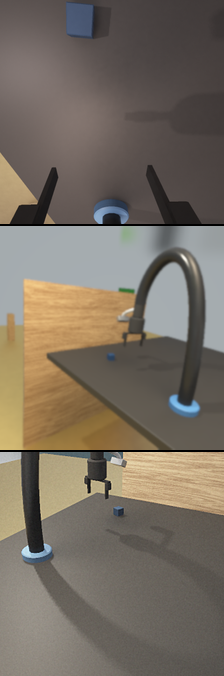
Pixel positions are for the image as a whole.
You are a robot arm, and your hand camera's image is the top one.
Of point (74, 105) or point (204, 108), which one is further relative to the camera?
point (204, 108)

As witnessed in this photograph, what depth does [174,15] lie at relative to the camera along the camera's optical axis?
0.17m

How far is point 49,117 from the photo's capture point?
214mm

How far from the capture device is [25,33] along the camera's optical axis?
15.9 centimetres

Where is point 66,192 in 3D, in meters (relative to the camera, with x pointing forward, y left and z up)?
(0.303, 0.115, -0.201)

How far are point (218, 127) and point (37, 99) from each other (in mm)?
324

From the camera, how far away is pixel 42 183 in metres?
0.28

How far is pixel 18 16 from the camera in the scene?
0.496 feet

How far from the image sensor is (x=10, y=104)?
0.20 m

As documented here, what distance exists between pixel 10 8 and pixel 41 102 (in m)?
0.13

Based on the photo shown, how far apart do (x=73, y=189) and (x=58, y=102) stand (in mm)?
227

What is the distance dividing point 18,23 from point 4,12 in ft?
0.06

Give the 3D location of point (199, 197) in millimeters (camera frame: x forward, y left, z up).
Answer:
(342, -212, -213)

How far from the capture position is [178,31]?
181 millimetres

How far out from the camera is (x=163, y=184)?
1.025 ft
